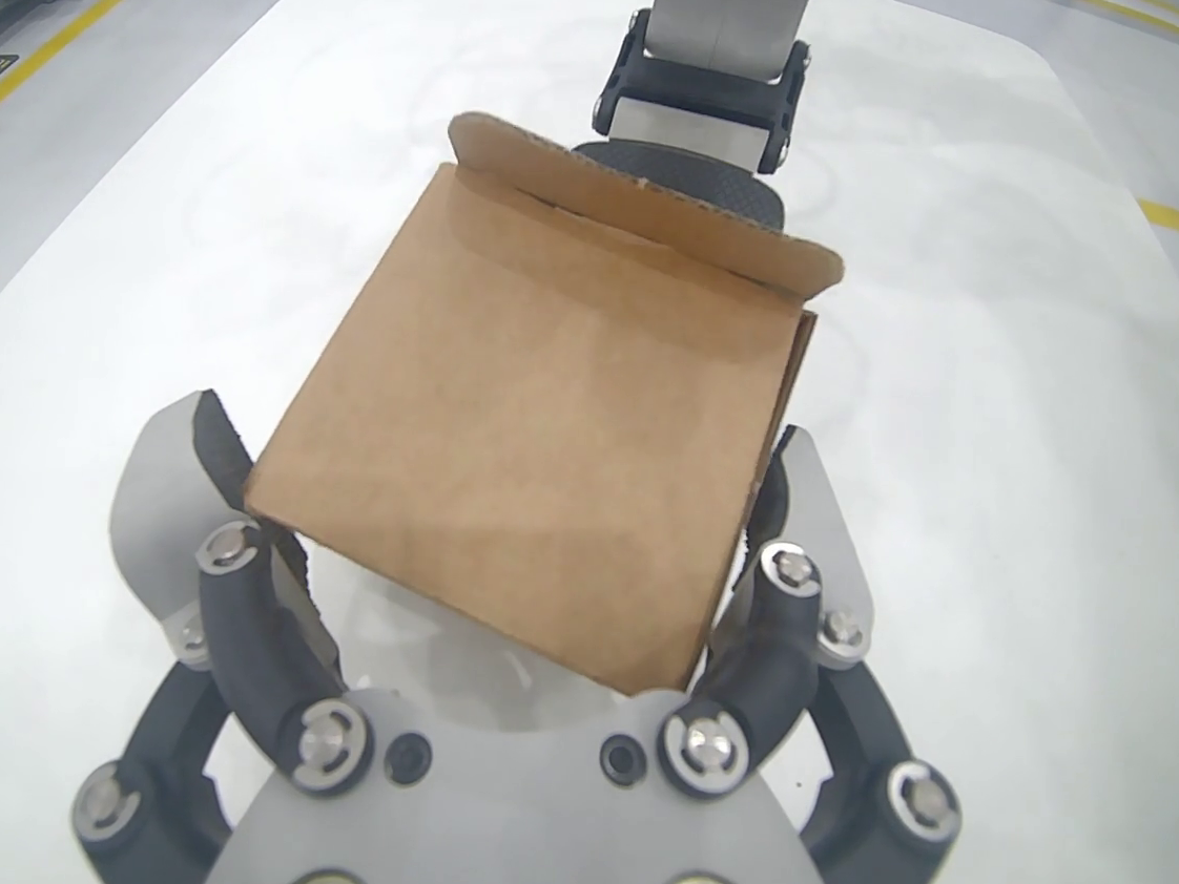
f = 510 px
Question: How wide is the carton from the gripper's point of view? Measure in cm.
Answer: 8.9 centimetres

Question: How far does the carton lie from the point of view of this shot? Measure in cm.
Answer: 9.7 centimetres

